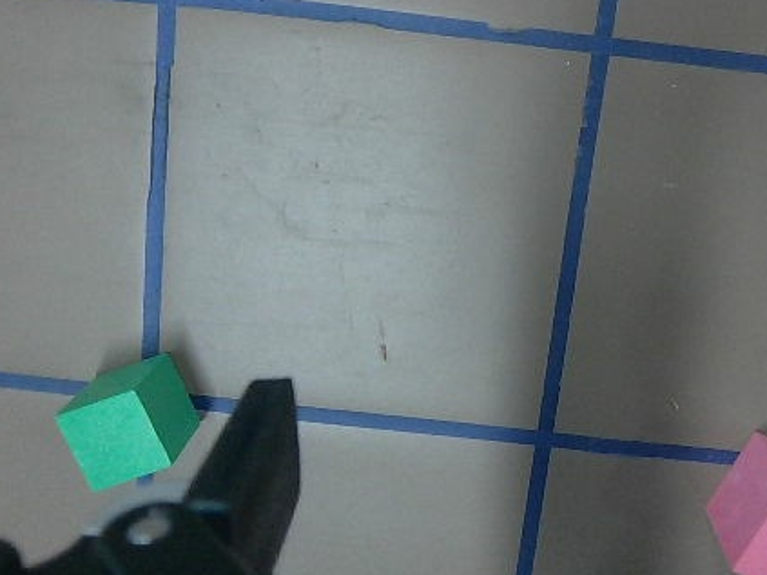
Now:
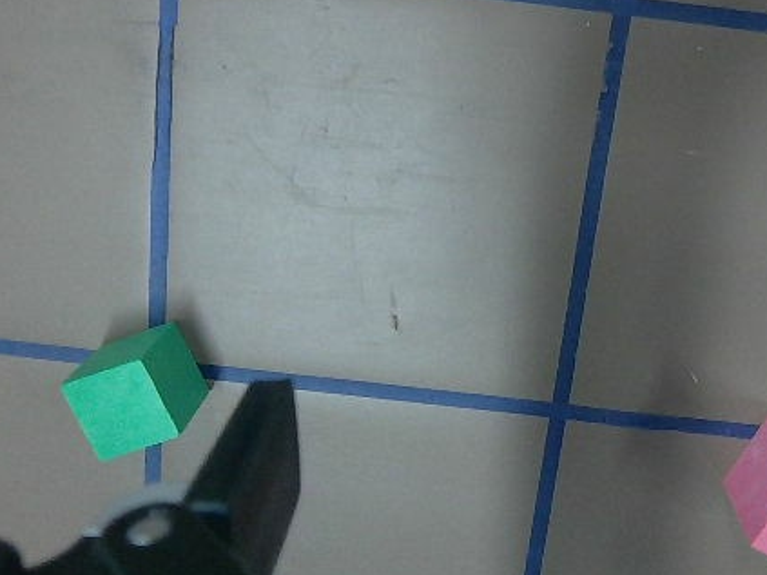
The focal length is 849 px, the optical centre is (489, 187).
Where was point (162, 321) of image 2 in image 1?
[155, 353]
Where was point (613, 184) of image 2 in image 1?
[594, 216]
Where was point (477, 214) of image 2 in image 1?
[463, 246]
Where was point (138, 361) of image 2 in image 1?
[132, 392]
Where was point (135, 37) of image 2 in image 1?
[132, 76]
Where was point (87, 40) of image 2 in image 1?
[86, 80]
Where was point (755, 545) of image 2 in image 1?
[736, 570]
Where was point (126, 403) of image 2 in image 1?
[119, 434]
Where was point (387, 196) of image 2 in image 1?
[375, 229]
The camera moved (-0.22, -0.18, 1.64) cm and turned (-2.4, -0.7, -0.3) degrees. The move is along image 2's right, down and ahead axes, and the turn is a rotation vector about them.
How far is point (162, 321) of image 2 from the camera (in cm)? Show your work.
Same point in image 1: (155, 353)
Lens distortion: small
Corrected for the turn = (155, 353) rotated by (2.4, 0.7, 0.3) degrees = (169, 314)
Disparity in x = 169 − 162 = 7 px, too small to triangulate
Depth by eye ≈ 49.1 cm
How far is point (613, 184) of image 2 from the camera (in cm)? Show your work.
Same point in image 1: (594, 216)
Lens distortion: small
Corrected for the turn = (594, 216) rotated by (2.4, 0.7, 0.3) degrees = (604, 181)
Disparity in x = 604 − 613 = -9 px, too small to triangulate
Depth by eye ≈ 46.9 cm
